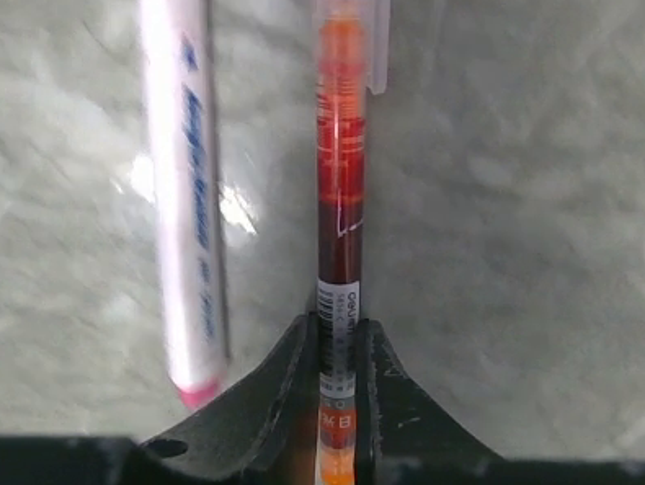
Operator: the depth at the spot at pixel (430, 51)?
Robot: roughly 5.1 inches
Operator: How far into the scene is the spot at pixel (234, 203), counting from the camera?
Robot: roughly 5.6 inches
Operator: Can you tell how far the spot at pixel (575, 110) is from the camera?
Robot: roughly 5.2 inches
